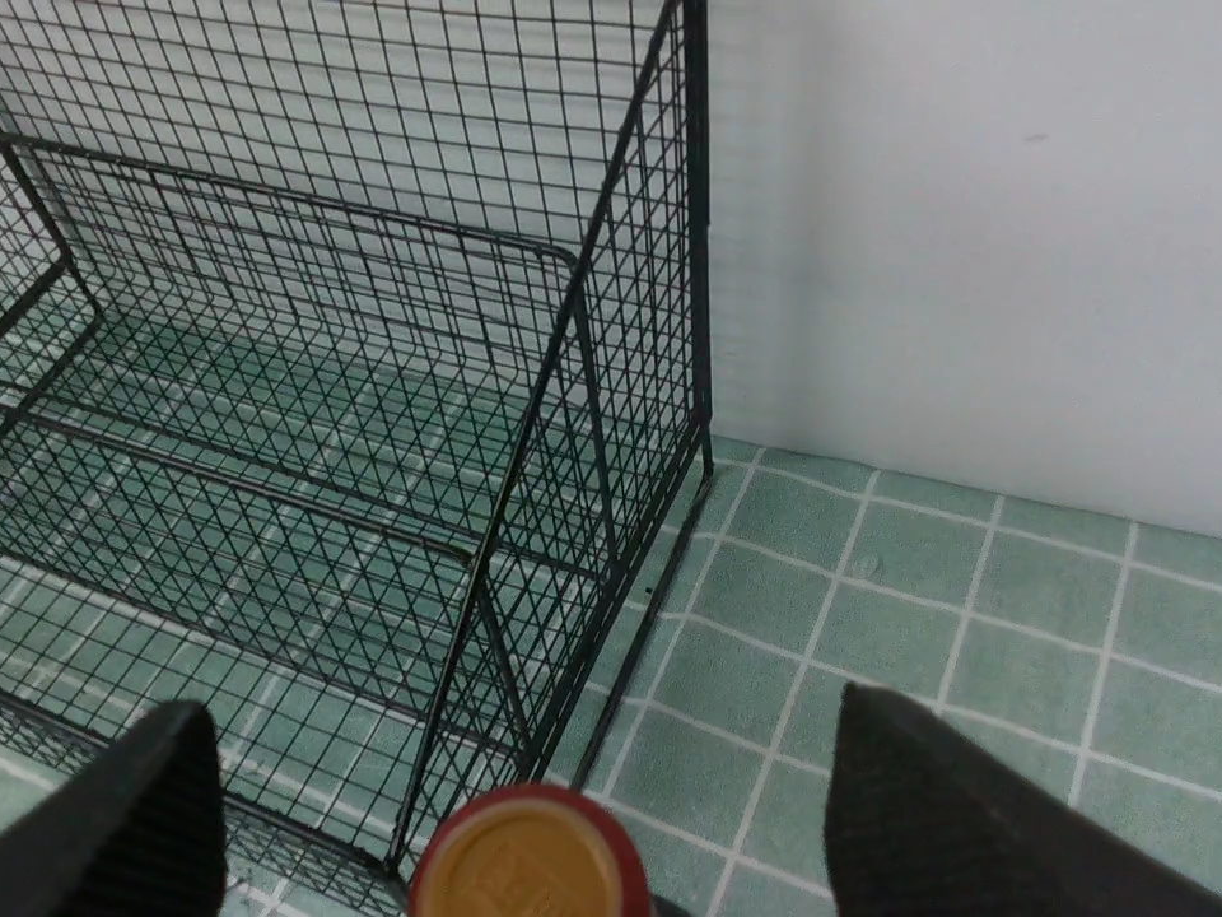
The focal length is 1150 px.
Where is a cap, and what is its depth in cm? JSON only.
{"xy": [518, 859], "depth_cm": 16.2}
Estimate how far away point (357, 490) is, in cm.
53.0
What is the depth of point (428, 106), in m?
0.424
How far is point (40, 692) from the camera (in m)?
0.500
